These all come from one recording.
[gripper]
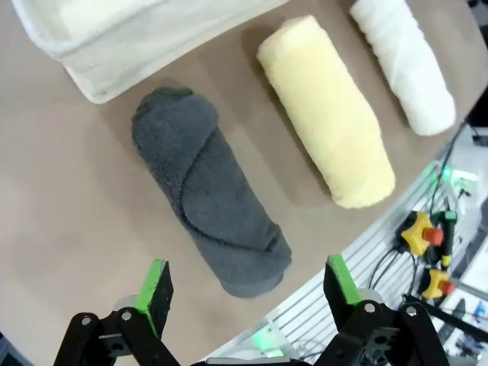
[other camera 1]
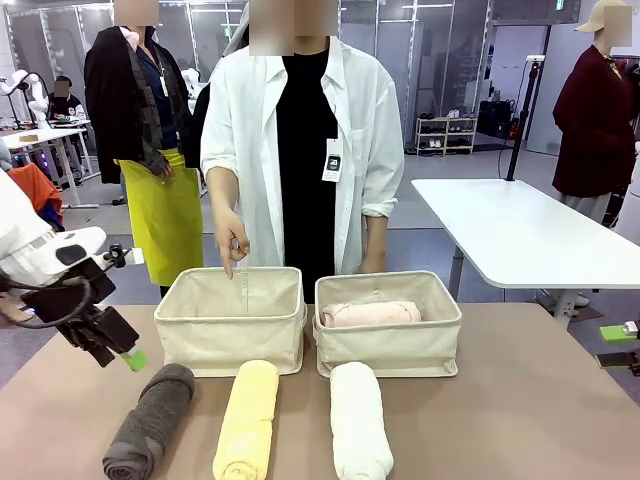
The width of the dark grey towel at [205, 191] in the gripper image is 69mm.
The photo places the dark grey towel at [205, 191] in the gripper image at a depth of 224mm.
